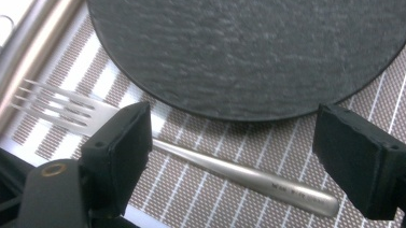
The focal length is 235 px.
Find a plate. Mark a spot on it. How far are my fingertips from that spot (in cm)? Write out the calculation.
Where the fingertips would meet: pixel (229, 112), depth ≈ 11.2 cm
Plate: pixel (252, 39), depth ≈ 14.5 cm
Forward = object depth - fingertip depth = 14.5 - 11.2 = 3.3 cm
Right of the fingertips ≈ 1.7 cm
Down from the fingertips ≈ -4.4 cm
Straight-line distance = √(forward² + right² + down²) = √(3.3² + 1.7² + (-4.4)²) = 5.8 cm
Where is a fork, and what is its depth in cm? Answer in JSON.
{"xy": [224, 167], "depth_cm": 13.7}
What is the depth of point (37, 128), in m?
0.15
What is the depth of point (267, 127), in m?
0.14
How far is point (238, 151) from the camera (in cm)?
14.1
